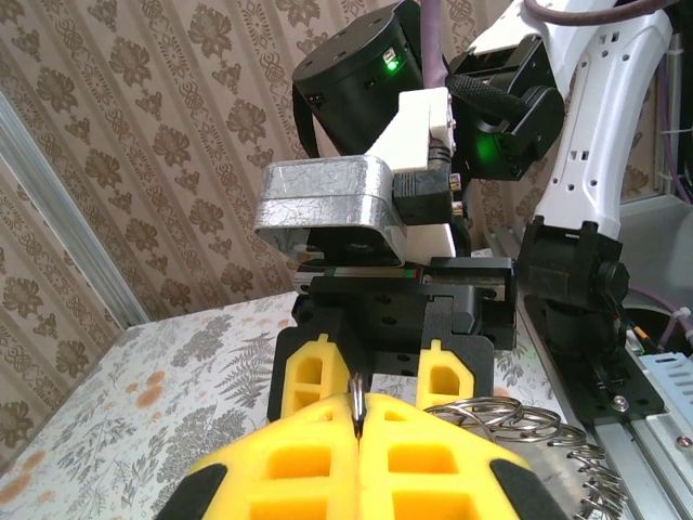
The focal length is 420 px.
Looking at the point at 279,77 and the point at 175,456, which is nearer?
the point at 175,456

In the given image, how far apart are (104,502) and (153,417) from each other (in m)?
0.117

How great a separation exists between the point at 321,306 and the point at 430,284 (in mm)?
48

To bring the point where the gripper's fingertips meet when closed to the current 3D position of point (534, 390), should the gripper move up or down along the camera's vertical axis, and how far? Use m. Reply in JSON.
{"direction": "down", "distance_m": 0.098}

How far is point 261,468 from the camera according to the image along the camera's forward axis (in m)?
0.065

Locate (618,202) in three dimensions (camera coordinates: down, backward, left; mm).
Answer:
(-52, -371, -238)

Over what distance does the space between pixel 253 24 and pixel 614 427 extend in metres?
0.655

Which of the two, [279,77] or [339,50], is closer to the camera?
[339,50]

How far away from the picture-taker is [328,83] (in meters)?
0.183

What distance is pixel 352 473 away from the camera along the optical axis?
0.061 metres

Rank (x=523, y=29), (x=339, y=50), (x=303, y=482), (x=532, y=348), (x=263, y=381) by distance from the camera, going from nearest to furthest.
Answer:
1. (x=303, y=482)
2. (x=339, y=50)
3. (x=523, y=29)
4. (x=532, y=348)
5. (x=263, y=381)

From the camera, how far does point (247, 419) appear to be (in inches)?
20.23

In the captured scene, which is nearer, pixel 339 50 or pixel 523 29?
pixel 339 50

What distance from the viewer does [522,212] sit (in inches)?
27.82

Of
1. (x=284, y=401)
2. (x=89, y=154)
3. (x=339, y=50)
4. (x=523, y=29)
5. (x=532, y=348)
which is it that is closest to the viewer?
(x=284, y=401)

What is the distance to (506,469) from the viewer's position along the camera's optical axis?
6.1cm

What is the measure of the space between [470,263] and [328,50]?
124 millimetres

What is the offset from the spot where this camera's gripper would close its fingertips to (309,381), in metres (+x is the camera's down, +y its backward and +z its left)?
(0.014, -0.074, 0.018)

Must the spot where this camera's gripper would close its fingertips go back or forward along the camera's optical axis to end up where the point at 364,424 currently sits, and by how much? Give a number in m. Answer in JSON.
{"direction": "back", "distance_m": 0.018}

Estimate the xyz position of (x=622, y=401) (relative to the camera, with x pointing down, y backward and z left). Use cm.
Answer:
(12.6, -37.4, -24.4)

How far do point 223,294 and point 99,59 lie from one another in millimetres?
451

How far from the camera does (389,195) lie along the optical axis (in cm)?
12.3

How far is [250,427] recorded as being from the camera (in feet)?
1.646

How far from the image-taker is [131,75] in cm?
65.2

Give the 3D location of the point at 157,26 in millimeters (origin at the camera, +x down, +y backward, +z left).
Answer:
(-344, -614, 283)

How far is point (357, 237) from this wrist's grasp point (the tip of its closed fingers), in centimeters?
6.3

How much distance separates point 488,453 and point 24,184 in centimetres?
89.9
